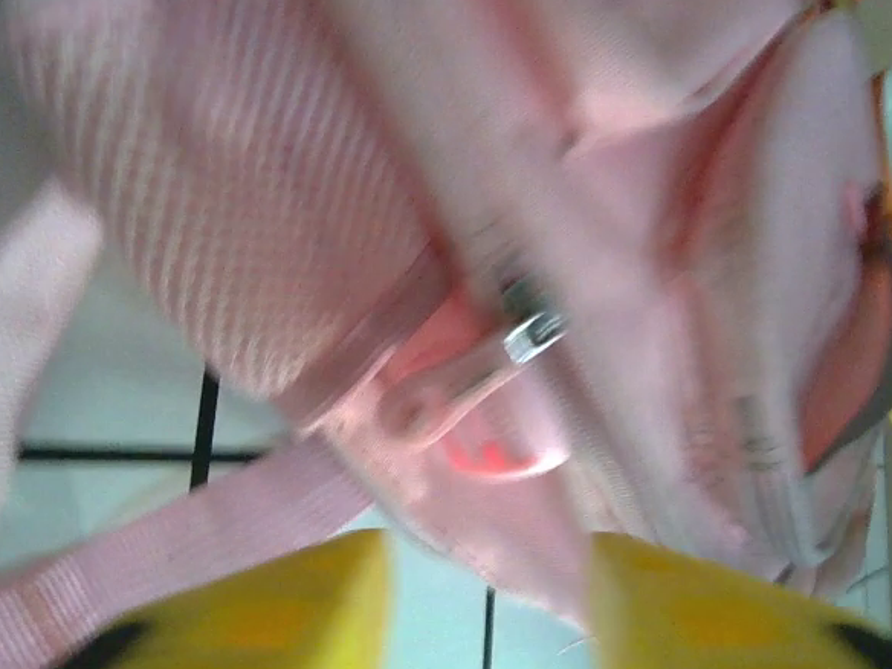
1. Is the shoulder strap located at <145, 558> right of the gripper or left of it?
left
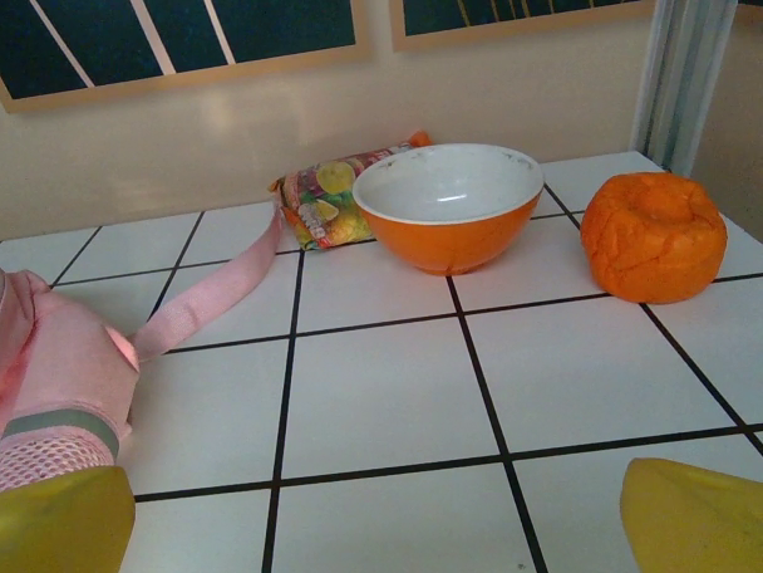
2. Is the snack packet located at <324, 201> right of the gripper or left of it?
left
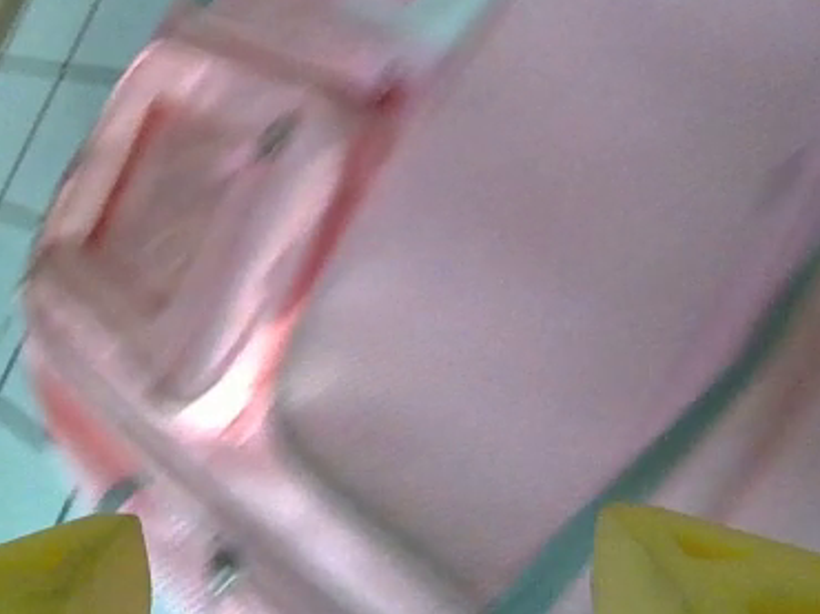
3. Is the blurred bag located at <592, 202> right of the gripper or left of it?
right
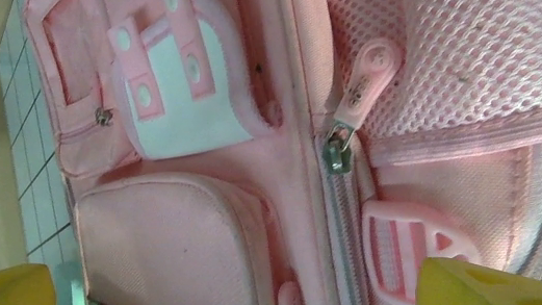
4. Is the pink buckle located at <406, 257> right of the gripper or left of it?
right
